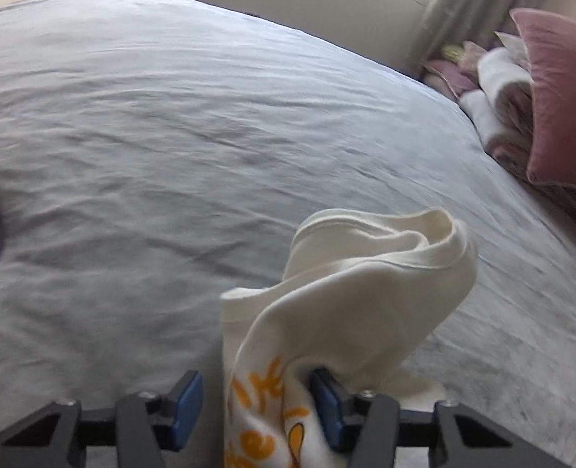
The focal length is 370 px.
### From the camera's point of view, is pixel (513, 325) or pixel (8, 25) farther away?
Comparing pixel (8, 25) with pixel (513, 325), the object at greater depth is pixel (8, 25).

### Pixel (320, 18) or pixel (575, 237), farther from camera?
For pixel (320, 18) versus pixel (575, 237), the deeper object is pixel (320, 18).

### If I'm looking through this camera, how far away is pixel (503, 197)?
The distance from the camera to pixel (503, 197) is 64.5 cm.

